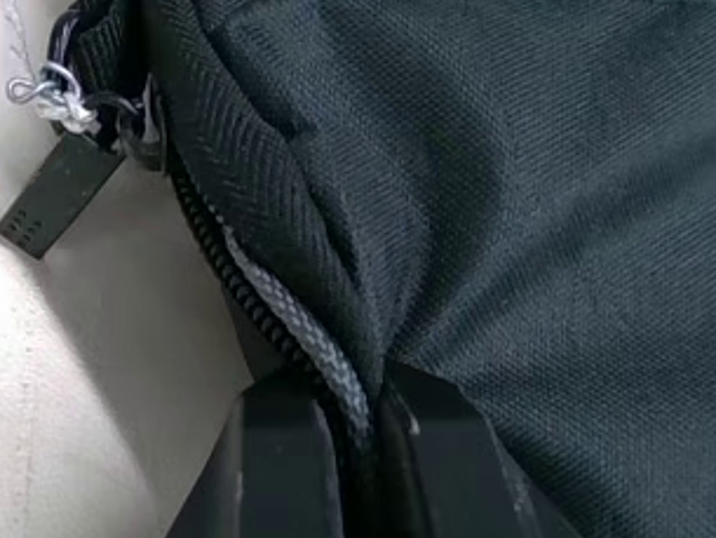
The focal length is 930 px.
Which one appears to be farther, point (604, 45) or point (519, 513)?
point (604, 45)

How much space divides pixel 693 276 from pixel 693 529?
3.3cm

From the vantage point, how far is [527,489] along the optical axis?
7.2 cm

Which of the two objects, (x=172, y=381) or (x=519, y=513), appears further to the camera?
(x=172, y=381)

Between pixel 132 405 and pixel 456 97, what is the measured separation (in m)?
0.055

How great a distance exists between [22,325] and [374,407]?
0.183 ft

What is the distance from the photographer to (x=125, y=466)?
109mm

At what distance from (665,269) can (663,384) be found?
1.6cm

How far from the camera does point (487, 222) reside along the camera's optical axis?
11.1 centimetres

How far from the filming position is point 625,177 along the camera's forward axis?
4.87 inches

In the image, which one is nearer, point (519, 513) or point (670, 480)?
point (519, 513)

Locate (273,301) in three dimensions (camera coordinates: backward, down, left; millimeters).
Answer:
(-85, 3, 8)

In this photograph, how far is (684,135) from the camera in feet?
0.432

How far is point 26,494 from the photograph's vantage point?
105 mm

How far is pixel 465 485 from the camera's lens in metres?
0.071

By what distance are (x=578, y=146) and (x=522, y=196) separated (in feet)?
0.042

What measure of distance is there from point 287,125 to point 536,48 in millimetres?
39

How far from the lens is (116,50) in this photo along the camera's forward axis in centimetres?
10.3

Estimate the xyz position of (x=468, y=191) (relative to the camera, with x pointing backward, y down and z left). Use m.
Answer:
(-0.112, -0.009, -0.013)

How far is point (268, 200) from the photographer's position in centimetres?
8.9

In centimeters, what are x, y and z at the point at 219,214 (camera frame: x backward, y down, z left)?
(-9.0, -0.5, 1.4)
